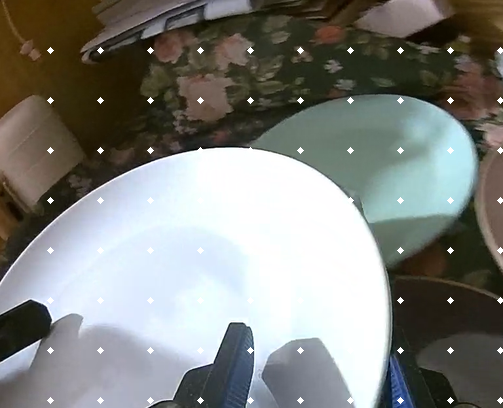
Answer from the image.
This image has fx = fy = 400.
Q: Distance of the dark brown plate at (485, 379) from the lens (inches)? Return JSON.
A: {"result_in": 5.5}
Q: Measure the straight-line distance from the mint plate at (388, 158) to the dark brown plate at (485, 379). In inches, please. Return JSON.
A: {"result_in": 7.1}
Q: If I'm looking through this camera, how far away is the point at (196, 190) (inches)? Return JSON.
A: {"result_in": 7.3}
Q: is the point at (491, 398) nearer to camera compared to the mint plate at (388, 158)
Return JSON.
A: {"result": true}
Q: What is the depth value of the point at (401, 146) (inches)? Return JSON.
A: {"result_in": 11.3}
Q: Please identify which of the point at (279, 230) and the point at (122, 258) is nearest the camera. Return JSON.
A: {"result": "point at (279, 230)"}
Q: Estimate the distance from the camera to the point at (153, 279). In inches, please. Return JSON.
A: {"result_in": 6.8}
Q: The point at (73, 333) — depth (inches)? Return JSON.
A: {"result_in": 6.8}
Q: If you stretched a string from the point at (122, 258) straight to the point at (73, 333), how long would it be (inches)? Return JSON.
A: {"result_in": 1.7}
